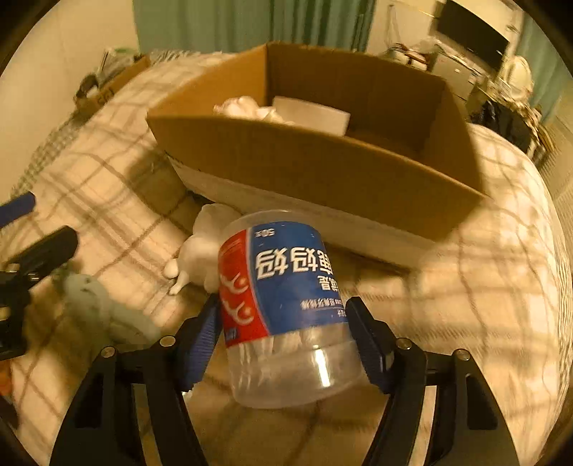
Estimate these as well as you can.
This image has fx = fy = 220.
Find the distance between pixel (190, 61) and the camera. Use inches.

11.6

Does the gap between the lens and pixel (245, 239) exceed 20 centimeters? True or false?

False

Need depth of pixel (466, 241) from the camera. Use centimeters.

15.0

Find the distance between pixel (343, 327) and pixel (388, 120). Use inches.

9.6

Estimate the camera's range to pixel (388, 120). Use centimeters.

21.7

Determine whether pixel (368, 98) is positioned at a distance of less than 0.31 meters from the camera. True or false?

True

